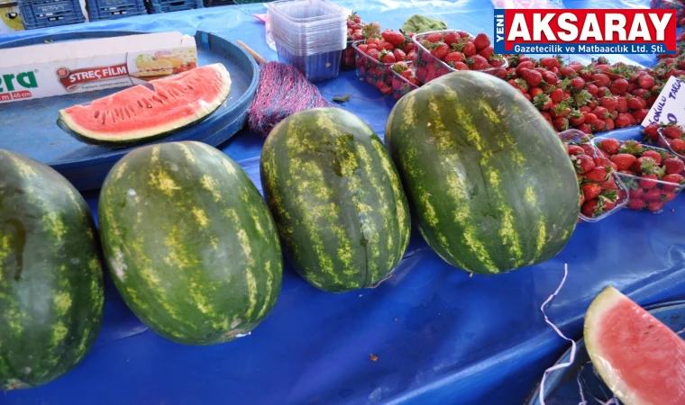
lens-to-watermelon slice near (150,108) distance:
895 mm
the pile of strawberry near (585,91) z-depth:
1106 mm
range the green watermelon rind near (154,131) to the watermelon slice near (150,108):
86 mm
the green watermelon rind near (154,131) compared to point (326,335), nearer:
point (326,335)
point-to-point distance point (330,134)–the pile of strawberry near (585,91):
768 mm
camera-to-point (330,134) distance:
622 mm
point (464,98) z-depth:
656 mm
